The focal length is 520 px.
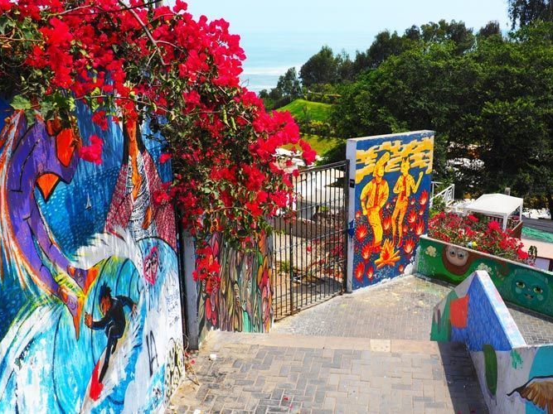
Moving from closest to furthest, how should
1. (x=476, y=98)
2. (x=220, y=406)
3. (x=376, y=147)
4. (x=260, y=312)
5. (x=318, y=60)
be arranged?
1. (x=220, y=406)
2. (x=260, y=312)
3. (x=376, y=147)
4. (x=476, y=98)
5. (x=318, y=60)

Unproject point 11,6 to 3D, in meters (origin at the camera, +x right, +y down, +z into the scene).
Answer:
(-1.26, -0.96, 2.54)

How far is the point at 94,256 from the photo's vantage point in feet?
12.3

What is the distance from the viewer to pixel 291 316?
10.2 metres

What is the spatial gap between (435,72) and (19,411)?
25.9 metres

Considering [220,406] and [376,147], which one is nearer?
[220,406]

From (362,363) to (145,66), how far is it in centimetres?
427

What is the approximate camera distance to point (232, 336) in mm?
6814

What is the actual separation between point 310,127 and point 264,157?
138 feet

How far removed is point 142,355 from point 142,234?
1.06m

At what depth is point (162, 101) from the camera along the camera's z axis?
4077mm

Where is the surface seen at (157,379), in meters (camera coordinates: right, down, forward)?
(-1.12, 1.63, 4.95)

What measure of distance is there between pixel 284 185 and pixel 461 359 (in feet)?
11.0

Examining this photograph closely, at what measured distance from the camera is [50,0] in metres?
2.87

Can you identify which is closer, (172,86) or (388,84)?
(172,86)

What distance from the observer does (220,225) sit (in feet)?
16.0

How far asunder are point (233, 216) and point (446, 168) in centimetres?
2208

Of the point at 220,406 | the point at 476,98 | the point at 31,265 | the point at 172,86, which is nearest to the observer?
the point at 31,265

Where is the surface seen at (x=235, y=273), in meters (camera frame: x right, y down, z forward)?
(-0.57, 0.95, 7.40)

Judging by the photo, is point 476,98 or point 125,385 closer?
point 125,385

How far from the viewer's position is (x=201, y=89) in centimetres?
432

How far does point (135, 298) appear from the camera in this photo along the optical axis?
14.7 ft

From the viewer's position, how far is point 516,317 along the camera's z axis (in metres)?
9.53
